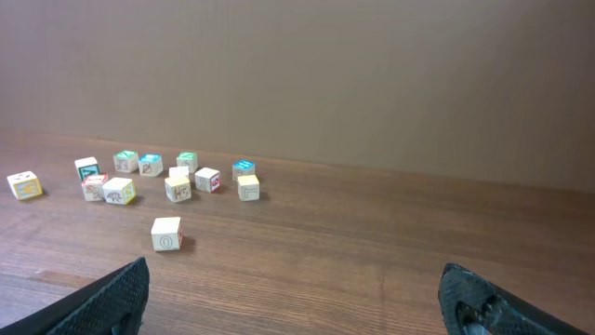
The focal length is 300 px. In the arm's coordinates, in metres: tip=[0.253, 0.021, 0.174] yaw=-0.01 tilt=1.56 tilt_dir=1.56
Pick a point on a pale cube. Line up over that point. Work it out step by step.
Pale cube: pixel (165, 231)
Where the gripper would land: below the picture
Error right in the picture: about -0.145 m
Error up in the picture: about 0.221 m
Picture right, in the arm's axes = (cos(yaw), sin(yaw)) = (cos(-0.01), sin(-0.01)) = (1.000, -0.010)
Picture up, in the arm's axes = (-sin(yaw), cos(yaw)) = (0.010, 1.000)
Move = error right * picture right + error up * picture up = -0.145 * (1.000, -0.010) + 0.221 * (0.010, 1.000) = (-0.143, 0.222) m
New position = tip + move = (0.253, 0.021) + (-0.143, 0.222) = (0.110, 0.243) m
Length of the move = sqrt((-0.143)^2 + 0.222^2) = 0.264 m
Already lined up (within 0.02 m)? 0.264 >= 0.02, so no
